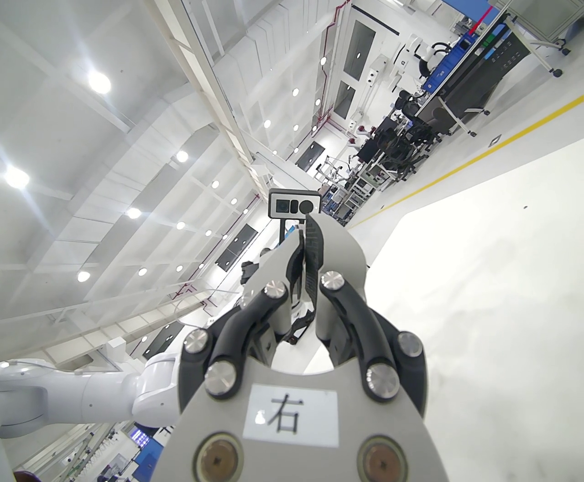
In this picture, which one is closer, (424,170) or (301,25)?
(424,170)

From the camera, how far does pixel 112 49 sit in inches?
92.15

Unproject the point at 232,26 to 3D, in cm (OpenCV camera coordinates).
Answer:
(-89.9, -319.6, 326.5)

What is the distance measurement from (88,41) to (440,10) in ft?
18.677

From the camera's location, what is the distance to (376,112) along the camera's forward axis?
6.037 m

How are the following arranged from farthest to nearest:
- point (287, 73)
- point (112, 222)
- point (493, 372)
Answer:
point (287, 73), point (112, 222), point (493, 372)

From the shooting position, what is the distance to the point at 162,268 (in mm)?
5735

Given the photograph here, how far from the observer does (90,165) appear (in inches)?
116.93

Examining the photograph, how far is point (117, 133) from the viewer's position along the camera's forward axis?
3.020 m

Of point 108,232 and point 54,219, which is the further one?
point 108,232

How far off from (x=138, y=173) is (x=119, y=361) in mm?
4247

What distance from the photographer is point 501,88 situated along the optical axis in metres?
2.668

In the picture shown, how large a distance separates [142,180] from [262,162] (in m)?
2.664

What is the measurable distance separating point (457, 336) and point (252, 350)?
0.938 feet

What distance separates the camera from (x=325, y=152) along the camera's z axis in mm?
6596

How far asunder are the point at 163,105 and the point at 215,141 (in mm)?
1440

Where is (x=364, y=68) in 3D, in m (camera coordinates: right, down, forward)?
(1.995, -4.344, 5.704)

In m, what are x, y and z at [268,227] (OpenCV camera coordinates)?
(-0.634, -0.092, 6.558)

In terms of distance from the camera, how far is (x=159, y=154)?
11.529 ft

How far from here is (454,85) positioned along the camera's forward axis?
258.3 centimetres

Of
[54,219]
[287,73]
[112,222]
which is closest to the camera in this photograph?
[54,219]

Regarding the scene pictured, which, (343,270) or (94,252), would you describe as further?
(94,252)

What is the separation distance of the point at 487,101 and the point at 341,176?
11.608ft
